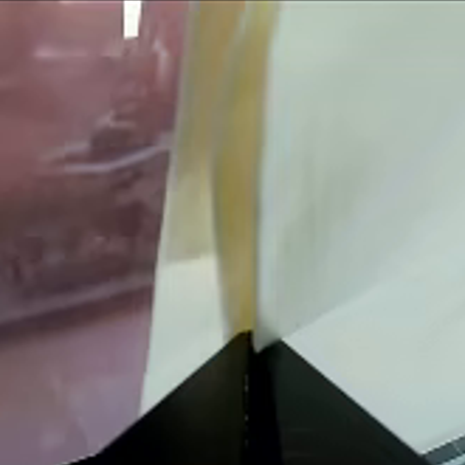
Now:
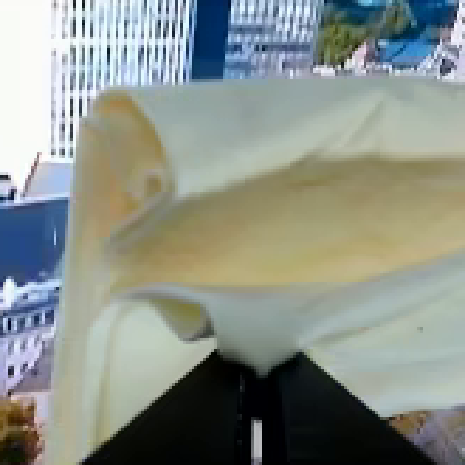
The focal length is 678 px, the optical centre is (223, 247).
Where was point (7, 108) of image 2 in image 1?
out of view
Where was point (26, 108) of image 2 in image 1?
out of view
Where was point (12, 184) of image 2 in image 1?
out of view
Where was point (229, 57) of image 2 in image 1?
out of view
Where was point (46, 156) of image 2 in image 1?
out of view
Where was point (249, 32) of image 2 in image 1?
out of view
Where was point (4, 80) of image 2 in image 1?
out of view
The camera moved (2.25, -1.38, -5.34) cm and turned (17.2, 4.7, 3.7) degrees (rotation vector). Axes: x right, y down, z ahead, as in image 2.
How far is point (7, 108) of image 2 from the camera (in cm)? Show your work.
In image 1: out of view, so can't triangulate
Depth ≈ 19.5 cm
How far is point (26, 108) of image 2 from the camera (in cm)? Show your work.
In image 1: out of view, so can't triangulate
Depth ≈ 19.8 cm
